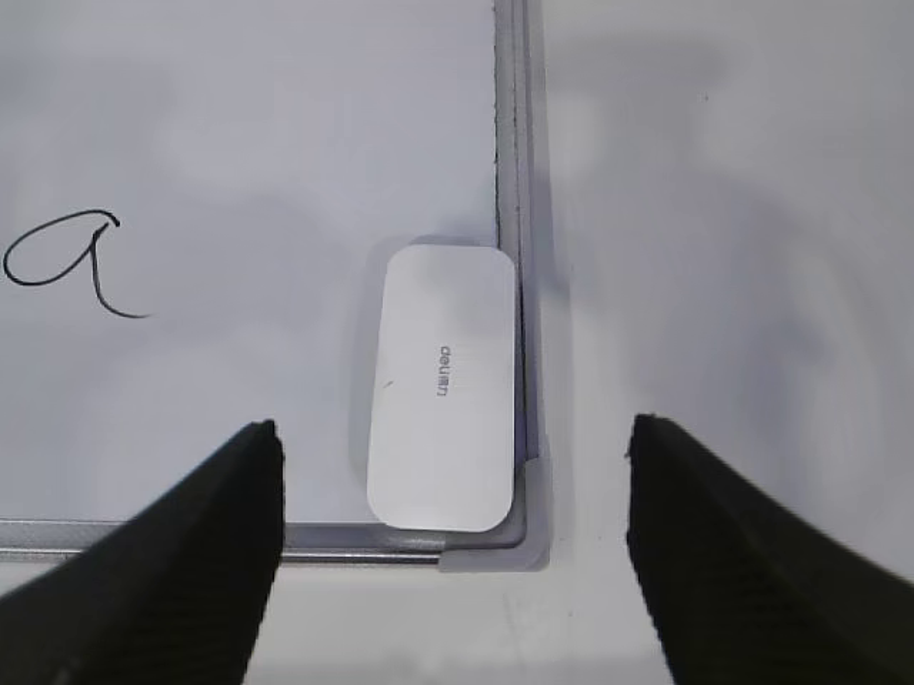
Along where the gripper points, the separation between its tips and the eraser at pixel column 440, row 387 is 165 millimeters.
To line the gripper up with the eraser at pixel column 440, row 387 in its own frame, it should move 3 millimeters to the left and 81 millimeters down.
